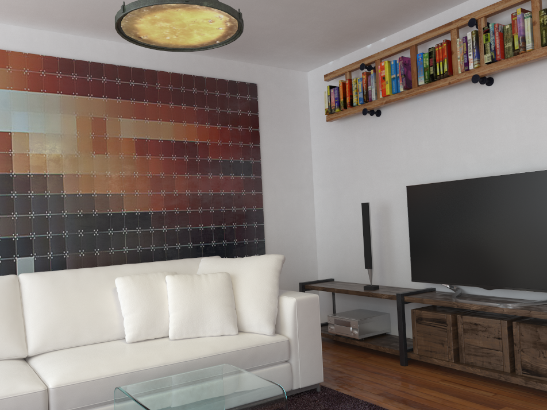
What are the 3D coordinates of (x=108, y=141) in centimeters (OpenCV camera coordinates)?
(-125, -48, 384)

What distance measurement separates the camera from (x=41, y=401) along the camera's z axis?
2180 mm

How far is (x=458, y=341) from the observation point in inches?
129

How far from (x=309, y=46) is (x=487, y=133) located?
165cm

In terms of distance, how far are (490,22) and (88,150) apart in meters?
2.94

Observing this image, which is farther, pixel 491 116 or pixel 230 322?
pixel 491 116

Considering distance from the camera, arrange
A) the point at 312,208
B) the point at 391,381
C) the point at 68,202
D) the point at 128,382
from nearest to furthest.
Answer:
the point at 128,382
the point at 391,381
the point at 68,202
the point at 312,208

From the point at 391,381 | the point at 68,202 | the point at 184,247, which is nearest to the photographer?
the point at 391,381

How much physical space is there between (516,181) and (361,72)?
1.80m

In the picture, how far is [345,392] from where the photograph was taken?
3.08 m

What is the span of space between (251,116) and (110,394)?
2.85 metres

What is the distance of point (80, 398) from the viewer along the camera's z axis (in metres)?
2.27

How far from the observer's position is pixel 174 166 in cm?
413

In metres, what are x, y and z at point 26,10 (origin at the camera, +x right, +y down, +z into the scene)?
(-1.60, -1.27, 3.30)

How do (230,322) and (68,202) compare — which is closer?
(230,322)

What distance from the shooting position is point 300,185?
191 inches

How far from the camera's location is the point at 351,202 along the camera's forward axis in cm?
452

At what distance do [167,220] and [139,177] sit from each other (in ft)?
1.31

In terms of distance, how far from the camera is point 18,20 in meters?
3.46

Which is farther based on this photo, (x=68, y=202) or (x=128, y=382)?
(x=68, y=202)

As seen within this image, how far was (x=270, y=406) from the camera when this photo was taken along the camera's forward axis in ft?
6.79

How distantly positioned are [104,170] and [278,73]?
191 centimetres

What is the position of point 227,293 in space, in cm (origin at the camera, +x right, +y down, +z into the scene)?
(-27, 52, 300)
